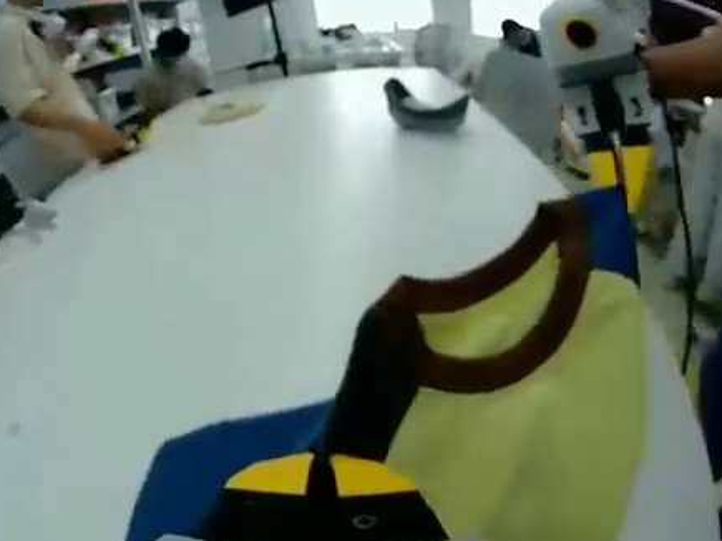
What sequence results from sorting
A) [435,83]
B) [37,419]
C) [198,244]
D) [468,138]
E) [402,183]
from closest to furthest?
[37,419] < [198,244] < [402,183] < [468,138] < [435,83]

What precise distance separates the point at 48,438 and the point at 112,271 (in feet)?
0.54

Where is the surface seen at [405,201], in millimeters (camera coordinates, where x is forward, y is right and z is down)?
(315, 41, -62)

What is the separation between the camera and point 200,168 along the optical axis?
392 millimetres

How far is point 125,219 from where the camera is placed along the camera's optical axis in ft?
1.05

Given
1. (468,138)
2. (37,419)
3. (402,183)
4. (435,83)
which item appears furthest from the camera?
(435,83)

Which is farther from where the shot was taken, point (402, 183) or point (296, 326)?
point (402, 183)

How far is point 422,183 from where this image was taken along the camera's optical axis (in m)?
0.34

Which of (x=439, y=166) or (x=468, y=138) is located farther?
(x=468, y=138)

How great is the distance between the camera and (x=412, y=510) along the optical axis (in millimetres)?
72

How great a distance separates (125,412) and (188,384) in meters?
0.04

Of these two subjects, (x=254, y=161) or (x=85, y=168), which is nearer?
(x=254, y=161)

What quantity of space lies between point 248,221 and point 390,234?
125 mm

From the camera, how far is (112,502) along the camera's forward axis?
0.398ft

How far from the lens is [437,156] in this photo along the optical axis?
0.38 metres

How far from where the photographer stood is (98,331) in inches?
8.30

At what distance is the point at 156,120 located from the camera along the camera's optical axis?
60.4 centimetres

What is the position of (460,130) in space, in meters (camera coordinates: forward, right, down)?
(0.446, 0.140, -0.192)

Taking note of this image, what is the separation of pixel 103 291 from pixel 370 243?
229mm

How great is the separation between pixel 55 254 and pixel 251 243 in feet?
0.83

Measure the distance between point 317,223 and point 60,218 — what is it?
37.2 centimetres

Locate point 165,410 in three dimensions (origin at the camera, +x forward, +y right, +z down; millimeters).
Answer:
(166, -110, 78)

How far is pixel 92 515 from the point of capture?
0.370 ft
